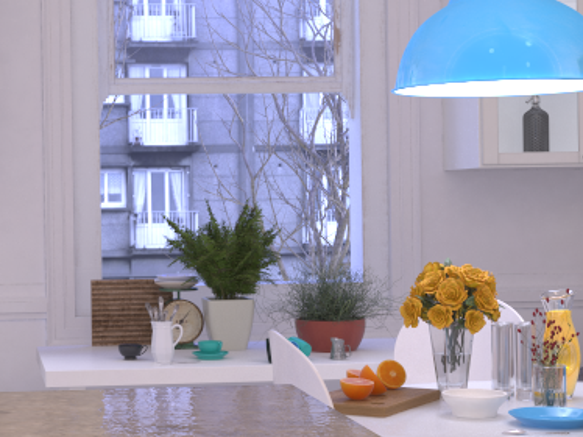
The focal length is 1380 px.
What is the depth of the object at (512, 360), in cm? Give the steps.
Edges: (512, 322), (511, 398)
Physical span ≈ 18.8 cm
Span in pixels = sqrt((512 - 511)^2 + (398 - 322)^2) = 76 px
Distance from the camera = focal length * physical span / span in pixels = 1380 * 18.8 / 76 = 341.4 cm
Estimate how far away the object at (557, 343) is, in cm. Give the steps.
Edges: (565, 289), (565, 396)
Physical span ≈ 26.6 cm
Span in pixels = 396 - 289 = 107 px
Distance from the camera = focal length * physical span / span in pixels = 1380 * 26.6 / 107 = 343.1 cm
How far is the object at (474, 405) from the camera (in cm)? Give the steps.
Edges: (440, 396), (508, 397)
Physical span ≈ 15.7 cm
Span in pixels = sqrt((508 - 440)^2 + (397 - 396)^2) = 68 px
Distance from the camera = focal length * physical span / span in pixels = 1380 * 15.7 / 68 = 318.6 cm
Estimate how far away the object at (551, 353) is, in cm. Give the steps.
Edges: (550, 290), (559, 404)
Physical span ≈ 26.5 cm
Span in pixels = sqrt((559 - 550)^2 + (404 - 290)^2) = 114 px
Distance from the camera = focal length * physical span / span in pixels = 1380 * 26.5 / 114 = 320.8 cm
